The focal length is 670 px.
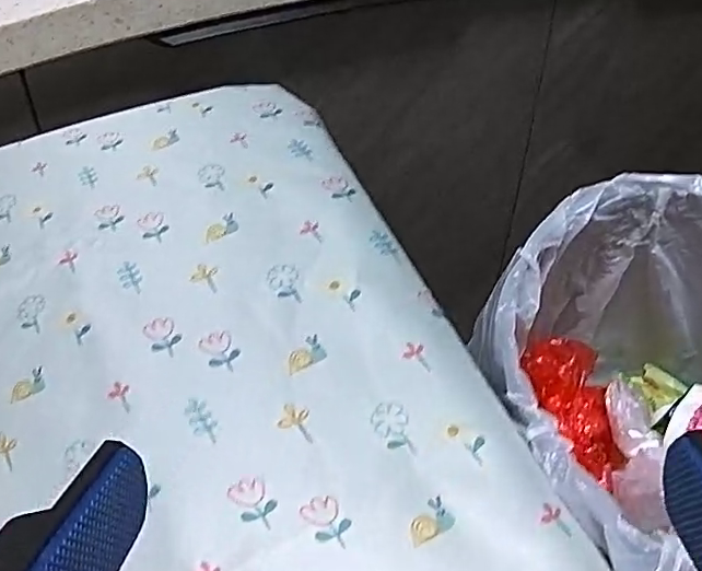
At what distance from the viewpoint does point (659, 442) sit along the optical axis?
0.360m

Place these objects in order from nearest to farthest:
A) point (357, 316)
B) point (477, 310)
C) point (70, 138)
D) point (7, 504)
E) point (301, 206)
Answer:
point (7, 504), point (357, 316), point (301, 206), point (70, 138), point (477, 310)

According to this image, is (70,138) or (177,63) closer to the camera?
(70,138)

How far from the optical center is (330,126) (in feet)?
2.055

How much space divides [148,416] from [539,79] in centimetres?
56.9

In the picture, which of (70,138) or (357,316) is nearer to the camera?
(357,316)

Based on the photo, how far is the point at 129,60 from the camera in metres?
0.488

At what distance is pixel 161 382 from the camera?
29.9 centimetres

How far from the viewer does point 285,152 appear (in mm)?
409

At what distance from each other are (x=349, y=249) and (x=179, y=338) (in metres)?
0.099

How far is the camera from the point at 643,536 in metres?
0.243

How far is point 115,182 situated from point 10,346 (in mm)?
128

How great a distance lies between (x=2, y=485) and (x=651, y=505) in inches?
13.04

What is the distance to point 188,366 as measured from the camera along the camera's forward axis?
0.305 meters

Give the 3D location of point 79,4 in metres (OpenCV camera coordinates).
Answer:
(-0.201, -0.200, 0.431)

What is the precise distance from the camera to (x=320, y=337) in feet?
1.034

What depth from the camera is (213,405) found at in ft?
0.955

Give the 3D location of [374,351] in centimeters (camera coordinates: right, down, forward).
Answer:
(1.1, 3.0, 30.9)

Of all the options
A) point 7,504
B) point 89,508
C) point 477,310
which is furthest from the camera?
point 477,310

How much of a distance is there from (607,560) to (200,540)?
16.2 cm

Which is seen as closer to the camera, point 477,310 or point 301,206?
point 301,206

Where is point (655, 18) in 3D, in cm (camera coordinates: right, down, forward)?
(35.1, -30.9, 68.1)

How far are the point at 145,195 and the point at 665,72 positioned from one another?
0.673 metres
